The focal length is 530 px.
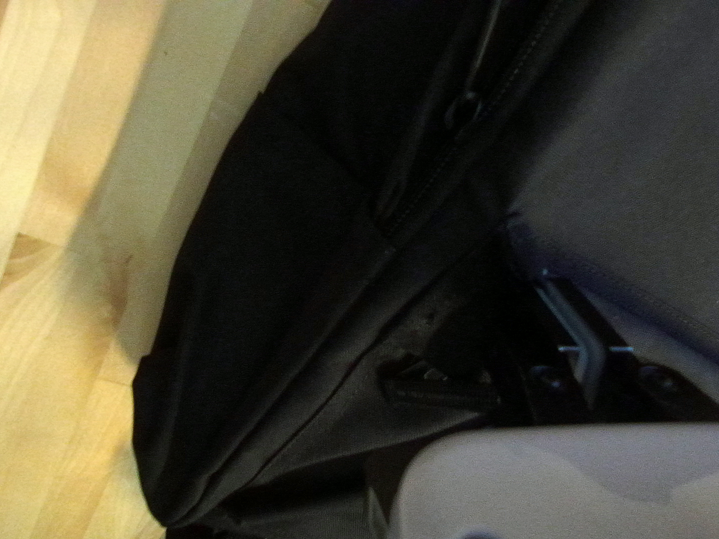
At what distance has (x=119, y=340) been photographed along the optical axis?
0.266 m

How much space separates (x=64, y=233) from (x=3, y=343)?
0.215 ft

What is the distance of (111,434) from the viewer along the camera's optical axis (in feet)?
0.930

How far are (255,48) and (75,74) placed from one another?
78mm

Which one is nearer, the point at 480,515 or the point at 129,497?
the point at 480,515

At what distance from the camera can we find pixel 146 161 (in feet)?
0.784

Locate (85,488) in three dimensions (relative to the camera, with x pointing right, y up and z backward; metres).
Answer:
(-0.158, -0.127, -0.290)

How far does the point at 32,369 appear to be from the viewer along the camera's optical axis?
256mm

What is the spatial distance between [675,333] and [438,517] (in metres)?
0.184

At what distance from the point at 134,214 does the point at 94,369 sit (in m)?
0.088

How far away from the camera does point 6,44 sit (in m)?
0.205

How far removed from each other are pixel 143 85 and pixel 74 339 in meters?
0.131

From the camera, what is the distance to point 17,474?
0.898 feet

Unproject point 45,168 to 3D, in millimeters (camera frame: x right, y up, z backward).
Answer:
(-140, 45, -226)

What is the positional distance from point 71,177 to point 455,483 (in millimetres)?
224

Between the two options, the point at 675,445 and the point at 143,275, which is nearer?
the point at 675,445

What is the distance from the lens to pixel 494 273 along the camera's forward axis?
16.5 centimetres

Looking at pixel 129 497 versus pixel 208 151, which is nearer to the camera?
pixel 208 151

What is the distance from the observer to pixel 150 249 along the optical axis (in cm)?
25.4

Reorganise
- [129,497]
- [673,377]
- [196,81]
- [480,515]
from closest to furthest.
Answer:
[480,515] < [673,377] < [196,81] < [129,497]

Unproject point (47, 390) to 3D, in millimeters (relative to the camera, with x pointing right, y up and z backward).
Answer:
(-163, -63, -263)

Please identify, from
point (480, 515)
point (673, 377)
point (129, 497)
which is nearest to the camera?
point (480, 515)

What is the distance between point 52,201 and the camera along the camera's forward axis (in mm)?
232
